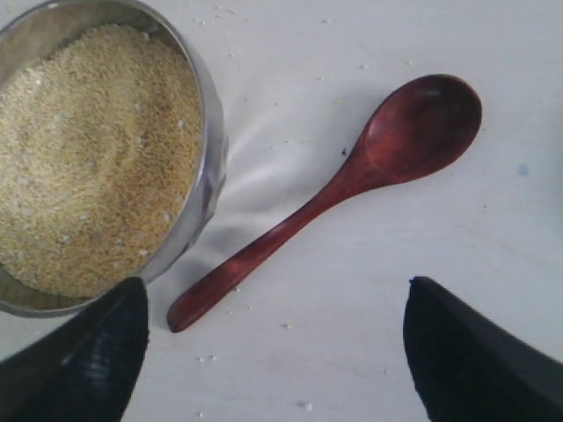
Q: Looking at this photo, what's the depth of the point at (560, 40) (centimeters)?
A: 18.8
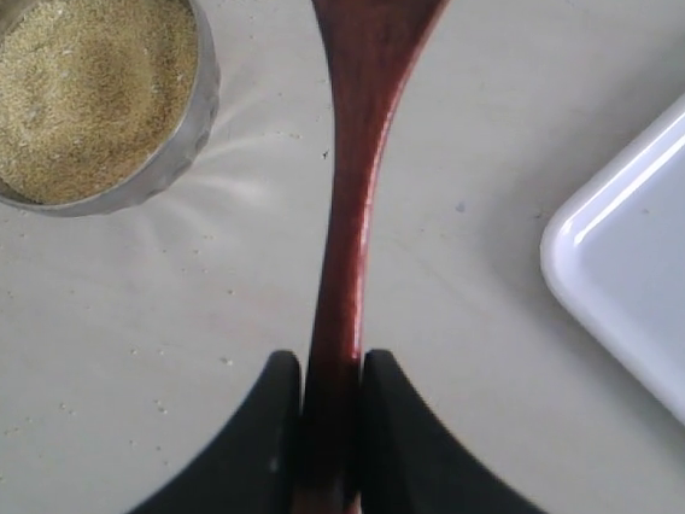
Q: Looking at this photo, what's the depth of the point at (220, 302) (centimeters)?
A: 31.3
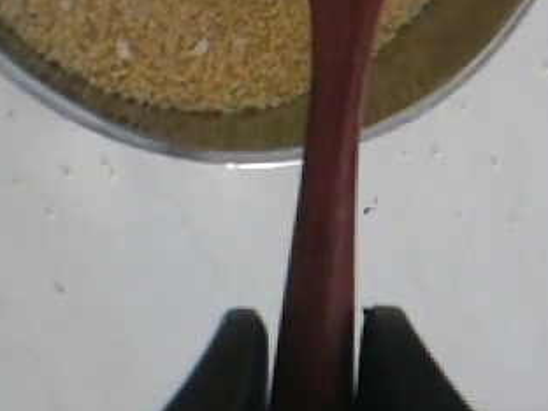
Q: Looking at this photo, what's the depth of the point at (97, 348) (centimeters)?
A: 23.0
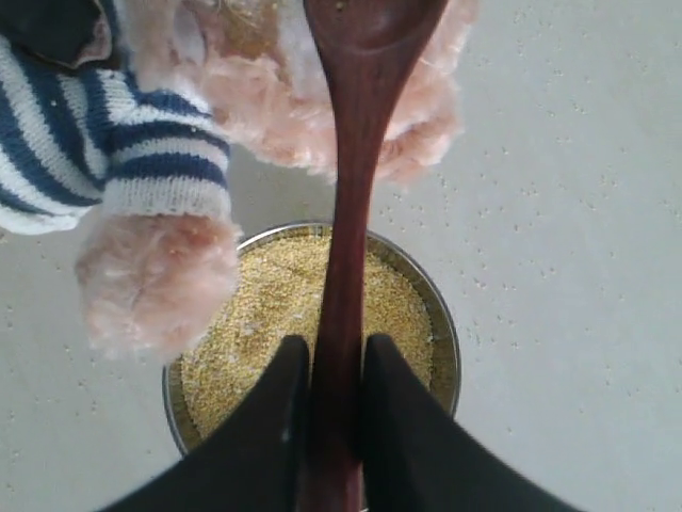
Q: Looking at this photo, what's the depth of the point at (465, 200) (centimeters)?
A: 32.1
